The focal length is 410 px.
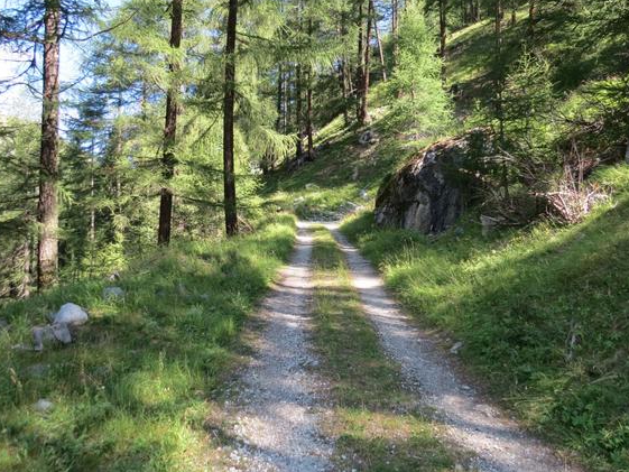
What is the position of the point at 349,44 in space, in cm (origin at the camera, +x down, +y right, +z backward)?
(-539, 98, -1132)

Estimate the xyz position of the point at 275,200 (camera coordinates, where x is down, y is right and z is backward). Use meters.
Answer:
(-2.69, -2.92, -30.38)

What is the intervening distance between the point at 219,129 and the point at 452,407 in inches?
474

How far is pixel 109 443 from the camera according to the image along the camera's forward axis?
3.54 m

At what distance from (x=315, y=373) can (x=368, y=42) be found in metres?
31.3

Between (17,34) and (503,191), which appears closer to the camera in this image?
(17,34)

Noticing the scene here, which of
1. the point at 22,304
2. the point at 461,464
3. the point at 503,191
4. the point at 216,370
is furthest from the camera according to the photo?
the point at 503,191

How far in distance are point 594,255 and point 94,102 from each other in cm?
1702

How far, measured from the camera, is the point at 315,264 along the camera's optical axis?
12683mm

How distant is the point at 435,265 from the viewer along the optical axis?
9.93 metres

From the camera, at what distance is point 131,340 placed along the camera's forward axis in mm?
5512

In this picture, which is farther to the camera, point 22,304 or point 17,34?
point 17,34

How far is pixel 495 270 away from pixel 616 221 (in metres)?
2.22

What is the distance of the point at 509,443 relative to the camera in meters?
4.08

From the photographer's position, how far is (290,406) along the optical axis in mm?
4672

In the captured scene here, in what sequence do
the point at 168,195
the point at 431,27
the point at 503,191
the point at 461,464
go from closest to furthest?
1. the point at 461,464
2. the point at 503,191
3. the point at 168,195
4. the point at 431,27

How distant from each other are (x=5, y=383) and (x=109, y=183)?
10.1 metres

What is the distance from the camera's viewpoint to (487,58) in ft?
30.5

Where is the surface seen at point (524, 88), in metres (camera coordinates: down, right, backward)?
(-3.40, 4.81, -9.32)

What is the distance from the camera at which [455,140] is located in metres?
14.4

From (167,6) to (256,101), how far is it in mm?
3658

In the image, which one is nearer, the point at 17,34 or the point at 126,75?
the point at 17,34

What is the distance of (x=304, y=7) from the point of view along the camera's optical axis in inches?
483
